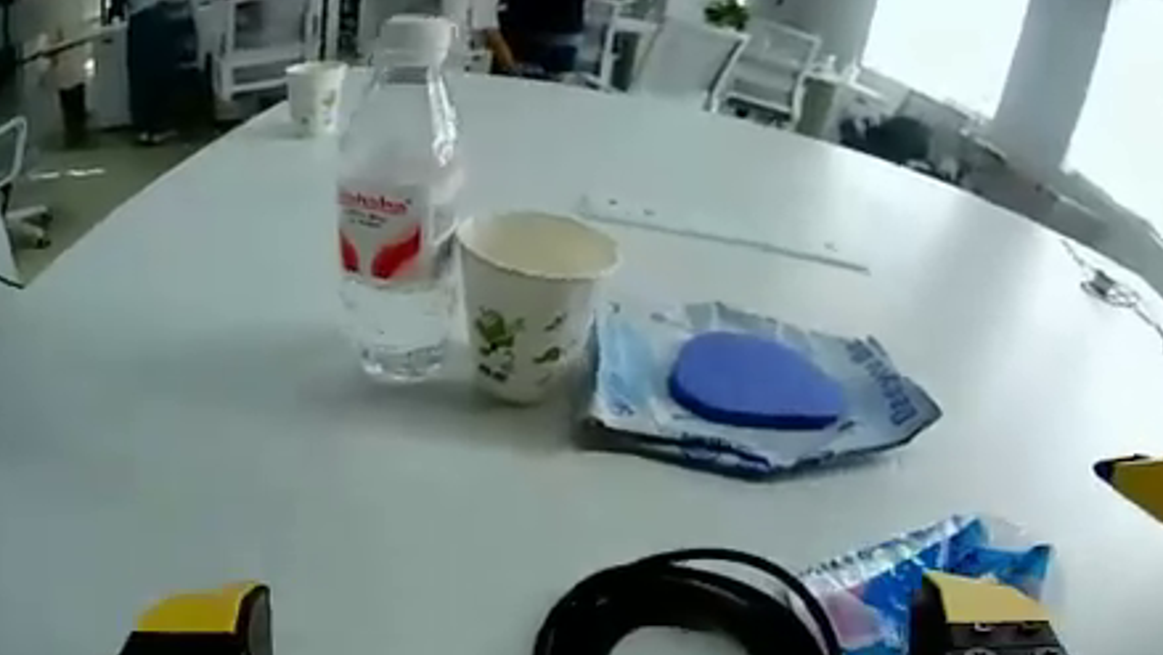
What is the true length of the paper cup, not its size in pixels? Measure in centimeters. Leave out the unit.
9.6
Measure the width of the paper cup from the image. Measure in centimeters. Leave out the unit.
5.7
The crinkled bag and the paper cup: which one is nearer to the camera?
paper cup
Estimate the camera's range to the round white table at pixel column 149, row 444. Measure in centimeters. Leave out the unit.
21.7
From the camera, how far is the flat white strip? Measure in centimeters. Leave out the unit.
50.4
